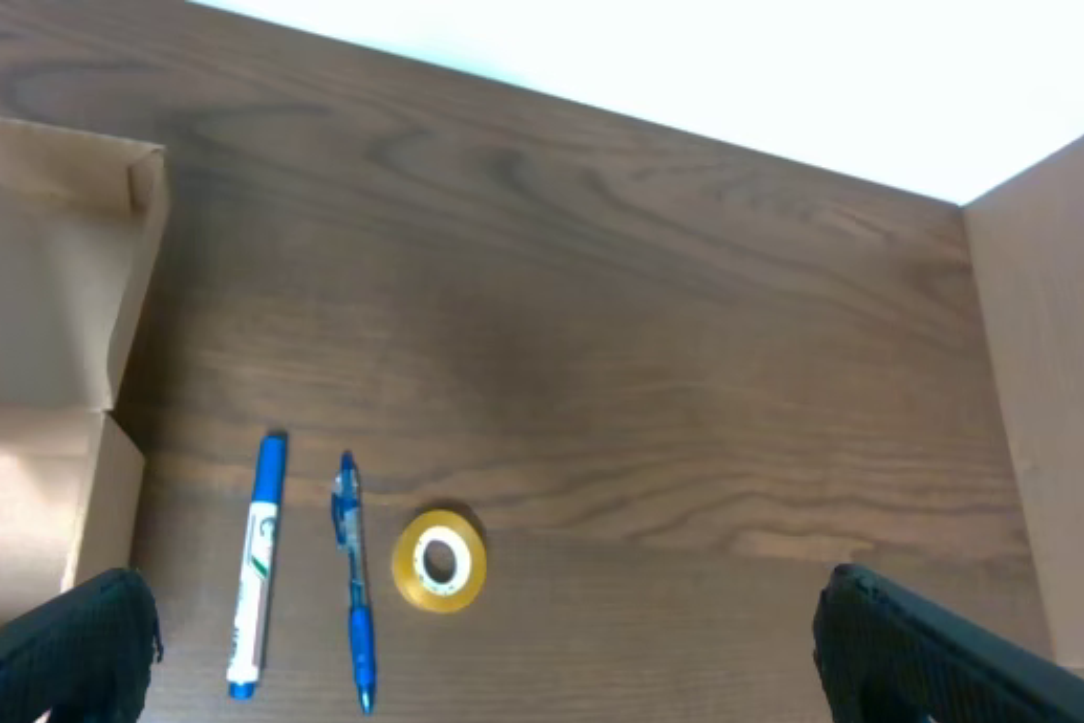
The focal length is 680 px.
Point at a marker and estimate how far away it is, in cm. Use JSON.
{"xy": [265, 510], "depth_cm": 38.2}
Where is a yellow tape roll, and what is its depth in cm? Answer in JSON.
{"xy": [441, 596], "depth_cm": 39.1}
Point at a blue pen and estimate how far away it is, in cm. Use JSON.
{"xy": [349, 480], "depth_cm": 41.1}
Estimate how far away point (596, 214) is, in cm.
52.8
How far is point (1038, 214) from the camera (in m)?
0.58
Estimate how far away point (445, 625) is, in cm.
40.1
